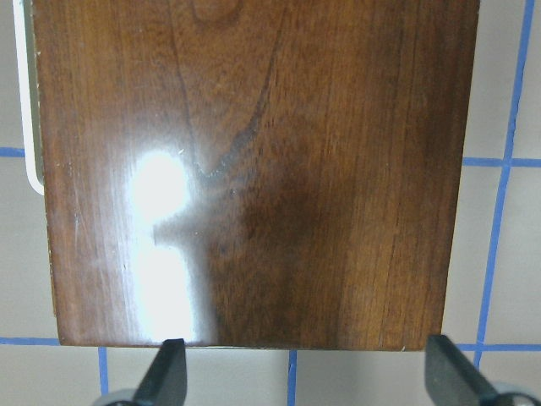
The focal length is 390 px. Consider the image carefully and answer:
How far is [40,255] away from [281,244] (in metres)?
0.359

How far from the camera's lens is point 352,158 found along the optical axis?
0.242m

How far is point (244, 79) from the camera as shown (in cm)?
23.2

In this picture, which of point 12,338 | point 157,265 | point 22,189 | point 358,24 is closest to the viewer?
point 358,24

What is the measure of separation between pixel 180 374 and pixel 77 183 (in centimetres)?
15.3

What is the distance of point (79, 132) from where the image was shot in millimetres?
235

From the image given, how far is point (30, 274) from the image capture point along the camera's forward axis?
1.552 feet

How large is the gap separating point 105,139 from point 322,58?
138mm

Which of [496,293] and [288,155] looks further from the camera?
[496,293]

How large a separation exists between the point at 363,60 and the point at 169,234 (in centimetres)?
15.9

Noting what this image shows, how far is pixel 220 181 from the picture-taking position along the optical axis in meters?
0.243

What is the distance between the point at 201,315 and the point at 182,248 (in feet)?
0.159

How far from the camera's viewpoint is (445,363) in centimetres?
12.8

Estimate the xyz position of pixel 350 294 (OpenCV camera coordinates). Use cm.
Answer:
(5.2, 6.0, 26.1)

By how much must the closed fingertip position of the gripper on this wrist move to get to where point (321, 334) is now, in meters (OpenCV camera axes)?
(0.021, 0.031, 0.106)

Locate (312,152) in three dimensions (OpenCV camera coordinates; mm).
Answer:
(24, -32, 241)

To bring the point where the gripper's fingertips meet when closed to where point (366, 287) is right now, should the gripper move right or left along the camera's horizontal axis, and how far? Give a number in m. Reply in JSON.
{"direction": "right", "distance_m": 0.050}

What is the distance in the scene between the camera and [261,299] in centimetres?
26.0

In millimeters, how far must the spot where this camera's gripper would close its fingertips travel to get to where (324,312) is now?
106

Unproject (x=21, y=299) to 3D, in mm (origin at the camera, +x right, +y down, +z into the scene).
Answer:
(-308, 116, 479)

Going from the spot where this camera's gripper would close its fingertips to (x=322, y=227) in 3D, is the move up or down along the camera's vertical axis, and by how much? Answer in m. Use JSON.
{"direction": "up", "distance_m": 0.043}

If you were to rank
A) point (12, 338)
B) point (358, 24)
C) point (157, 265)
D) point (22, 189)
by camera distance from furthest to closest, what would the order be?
point (12, 338), point (22, 189), point (157, 265), point (358, 24)

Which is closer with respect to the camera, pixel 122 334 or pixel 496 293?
pixel 122 334

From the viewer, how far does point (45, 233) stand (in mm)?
464

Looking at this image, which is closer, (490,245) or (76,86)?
(76,86)

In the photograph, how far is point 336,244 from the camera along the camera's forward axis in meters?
0.253

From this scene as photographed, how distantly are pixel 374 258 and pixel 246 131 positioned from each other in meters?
0.116
